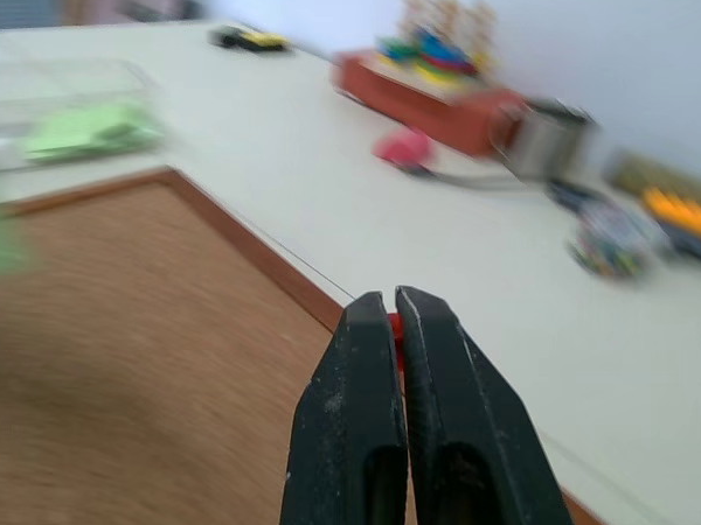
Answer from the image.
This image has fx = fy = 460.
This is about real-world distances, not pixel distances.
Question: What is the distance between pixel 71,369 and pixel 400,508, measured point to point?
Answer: approximately 21.1 cm

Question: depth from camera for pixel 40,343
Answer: approximately 22.6 cm

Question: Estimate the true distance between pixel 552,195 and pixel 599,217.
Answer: approximately 11.1 cm

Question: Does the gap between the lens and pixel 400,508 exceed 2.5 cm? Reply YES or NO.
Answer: YES

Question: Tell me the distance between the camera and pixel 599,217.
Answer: approximately 43.0 cm

